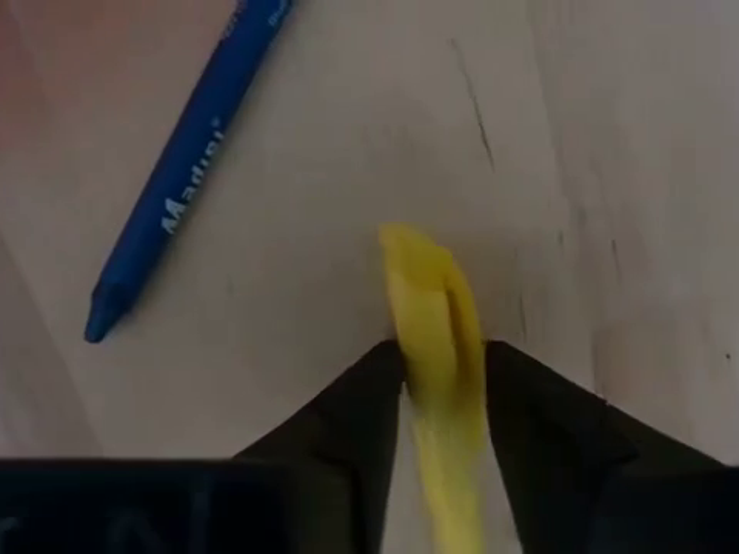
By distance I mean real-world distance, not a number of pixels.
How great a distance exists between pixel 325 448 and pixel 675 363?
7.8 cm

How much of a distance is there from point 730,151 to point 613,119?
26mm

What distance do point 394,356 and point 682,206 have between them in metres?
0.06

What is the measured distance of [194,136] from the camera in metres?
0.08

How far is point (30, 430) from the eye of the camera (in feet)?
0.31

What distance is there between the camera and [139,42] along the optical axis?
8.2 centimetres

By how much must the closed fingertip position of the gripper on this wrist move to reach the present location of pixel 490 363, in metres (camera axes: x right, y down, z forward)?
(0.006, -0.003, -0.014)

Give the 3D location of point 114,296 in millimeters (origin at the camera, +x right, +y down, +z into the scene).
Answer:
(-43, 3, 87)

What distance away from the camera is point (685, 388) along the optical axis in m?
0.10

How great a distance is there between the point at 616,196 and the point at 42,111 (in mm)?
99

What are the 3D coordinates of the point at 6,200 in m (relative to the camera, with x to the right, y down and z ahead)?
(-0.060, -0.013, 0.087)

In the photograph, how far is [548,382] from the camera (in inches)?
3.17

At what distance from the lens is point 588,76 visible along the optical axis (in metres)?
0.09

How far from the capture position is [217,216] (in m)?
0.09

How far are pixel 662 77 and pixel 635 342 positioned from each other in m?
0.05

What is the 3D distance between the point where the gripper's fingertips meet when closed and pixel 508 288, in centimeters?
2.6

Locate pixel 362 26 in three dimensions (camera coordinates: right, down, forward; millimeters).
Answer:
(-1, -41, 82)

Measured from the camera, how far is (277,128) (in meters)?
0.08

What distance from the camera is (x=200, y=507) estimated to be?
0.116 feet

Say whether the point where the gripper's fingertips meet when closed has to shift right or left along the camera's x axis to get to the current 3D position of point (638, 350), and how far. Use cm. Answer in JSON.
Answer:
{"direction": "right", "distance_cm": 3.6}

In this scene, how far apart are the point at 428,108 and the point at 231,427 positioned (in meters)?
0.07
